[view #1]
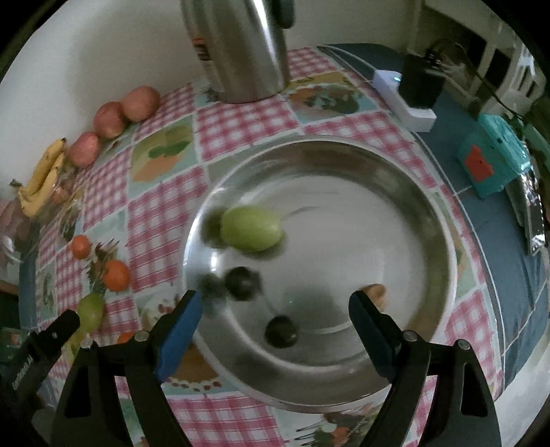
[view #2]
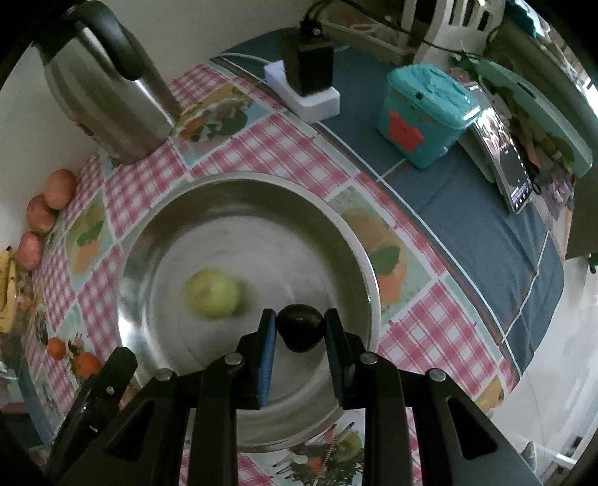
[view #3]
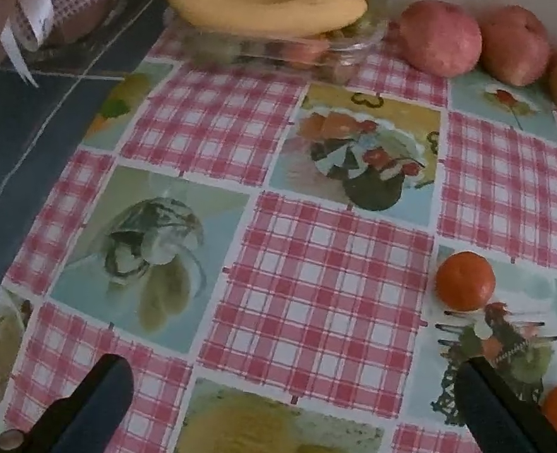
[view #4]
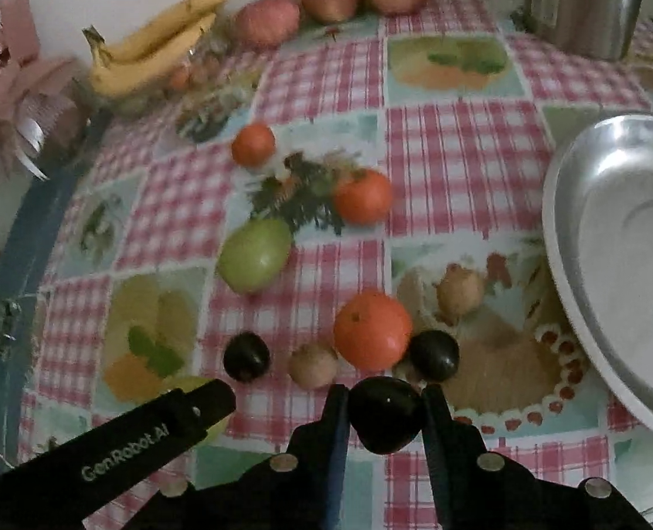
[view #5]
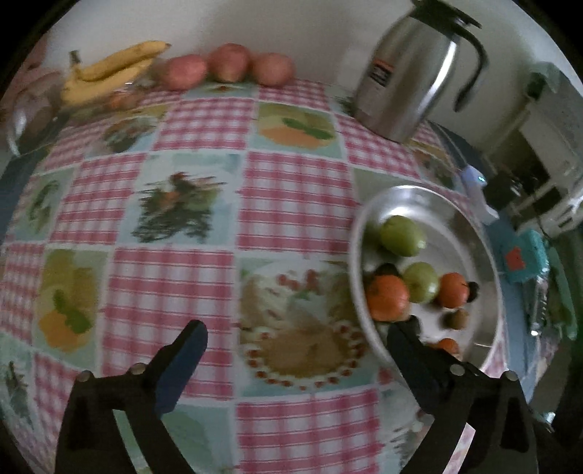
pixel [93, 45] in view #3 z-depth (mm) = 369
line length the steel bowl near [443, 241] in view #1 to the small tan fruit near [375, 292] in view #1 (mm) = 76
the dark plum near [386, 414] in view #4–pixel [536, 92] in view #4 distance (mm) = 275
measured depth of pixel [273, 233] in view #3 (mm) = 252
